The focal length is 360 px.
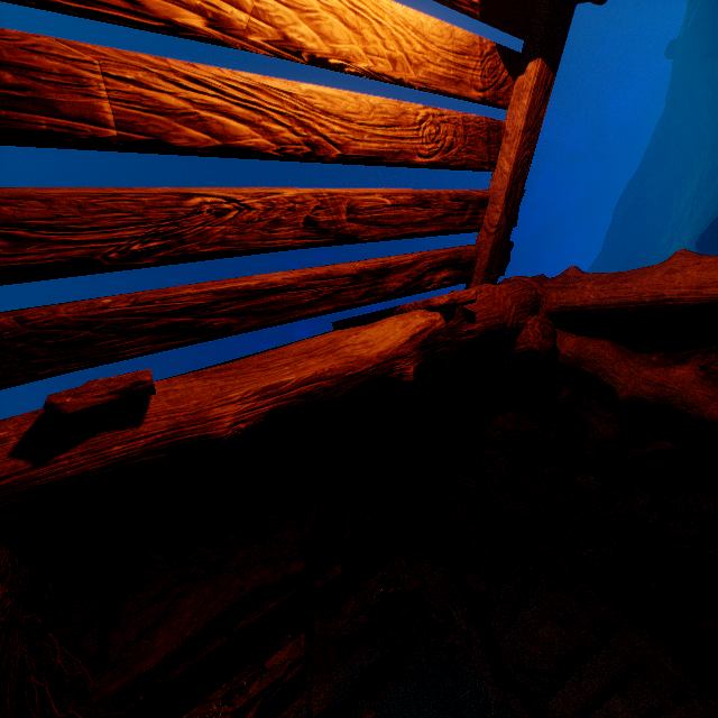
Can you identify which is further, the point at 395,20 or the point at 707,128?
the point at 707,128

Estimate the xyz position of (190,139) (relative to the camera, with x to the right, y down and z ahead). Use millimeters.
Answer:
(-728, -946, 1548)

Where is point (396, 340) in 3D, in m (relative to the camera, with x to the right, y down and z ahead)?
(0.24, -0.12, 2.27)

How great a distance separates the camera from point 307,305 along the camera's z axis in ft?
7.50

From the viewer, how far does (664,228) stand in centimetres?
7756

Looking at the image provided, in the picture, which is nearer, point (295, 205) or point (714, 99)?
point (295, 205)

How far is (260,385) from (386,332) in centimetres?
90

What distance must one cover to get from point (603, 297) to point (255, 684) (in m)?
5.20

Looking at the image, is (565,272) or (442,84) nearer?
(442,84)

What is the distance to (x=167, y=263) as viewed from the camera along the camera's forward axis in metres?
1.72

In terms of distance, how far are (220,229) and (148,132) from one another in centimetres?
46

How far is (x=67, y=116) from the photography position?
1.29 m

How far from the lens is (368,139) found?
6.76 ft

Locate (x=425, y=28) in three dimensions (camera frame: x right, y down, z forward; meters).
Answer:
(0.37, -1.82, 1.98)

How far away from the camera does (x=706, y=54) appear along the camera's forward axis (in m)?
56.0

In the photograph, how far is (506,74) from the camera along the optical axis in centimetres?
249

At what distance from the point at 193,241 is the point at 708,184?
274ft

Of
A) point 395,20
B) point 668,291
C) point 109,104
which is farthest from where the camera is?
point 668,291

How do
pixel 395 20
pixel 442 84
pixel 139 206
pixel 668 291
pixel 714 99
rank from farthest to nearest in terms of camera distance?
pixel 714 99
pixel 668 291
pixel 442 84
pixel 395 20
pixel 139 206

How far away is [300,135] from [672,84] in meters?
105

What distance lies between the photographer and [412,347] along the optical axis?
2324mm

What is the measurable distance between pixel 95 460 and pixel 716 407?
142 inches

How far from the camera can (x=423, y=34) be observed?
1.99m
